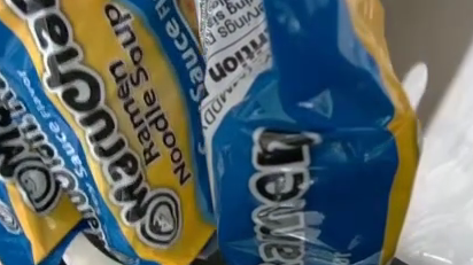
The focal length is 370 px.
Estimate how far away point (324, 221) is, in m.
0.06
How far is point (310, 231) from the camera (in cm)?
6.5
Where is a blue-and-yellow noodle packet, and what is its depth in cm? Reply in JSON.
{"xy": [85, 36], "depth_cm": 10.6}
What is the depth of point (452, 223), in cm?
24.5
